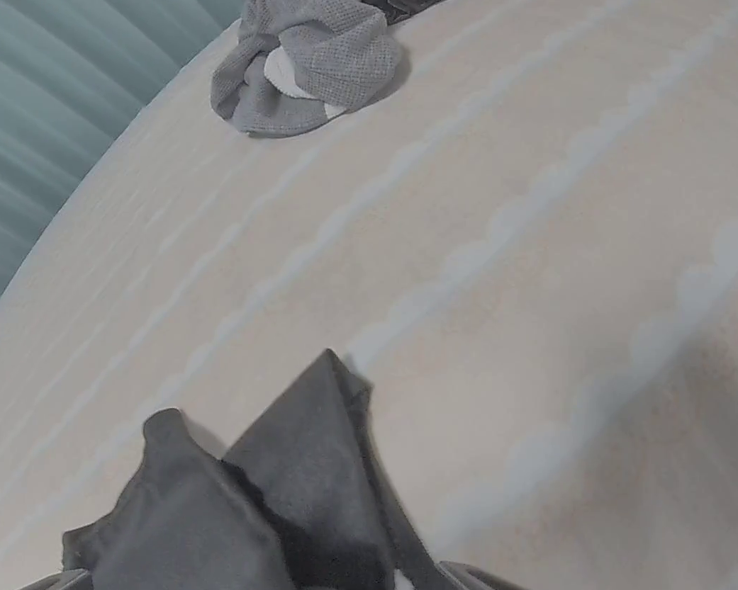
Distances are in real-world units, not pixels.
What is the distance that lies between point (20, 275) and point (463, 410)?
1.321m

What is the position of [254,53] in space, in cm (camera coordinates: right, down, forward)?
(-9.7, -24.9, 34.1)

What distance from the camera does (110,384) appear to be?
235 millimetres

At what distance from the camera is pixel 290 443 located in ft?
0.467

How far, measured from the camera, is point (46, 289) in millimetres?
512

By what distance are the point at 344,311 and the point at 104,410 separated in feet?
0.682

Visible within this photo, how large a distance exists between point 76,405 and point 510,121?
1.269 feet

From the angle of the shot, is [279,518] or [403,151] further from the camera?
[403,151]

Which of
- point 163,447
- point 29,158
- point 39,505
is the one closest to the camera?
point 163,447

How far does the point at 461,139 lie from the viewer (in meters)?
0.211

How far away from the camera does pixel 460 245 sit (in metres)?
0.172

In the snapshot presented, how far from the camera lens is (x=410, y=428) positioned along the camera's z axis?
5.32 inches

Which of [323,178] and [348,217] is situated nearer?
[348,217]

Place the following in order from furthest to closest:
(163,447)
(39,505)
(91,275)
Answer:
(91,275)
(39,505)
(163,447)

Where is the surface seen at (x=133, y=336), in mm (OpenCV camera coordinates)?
(-187, 26, 256)

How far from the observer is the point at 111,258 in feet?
1.229

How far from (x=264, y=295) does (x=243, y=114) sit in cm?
20.7

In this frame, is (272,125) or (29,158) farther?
(29,158)

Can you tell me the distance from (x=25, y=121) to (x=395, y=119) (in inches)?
57.74

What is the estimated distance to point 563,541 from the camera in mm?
96

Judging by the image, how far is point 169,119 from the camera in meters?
0.602

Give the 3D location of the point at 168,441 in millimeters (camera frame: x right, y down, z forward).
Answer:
(-106, 77, 166)

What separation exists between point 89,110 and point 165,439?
4.734ft
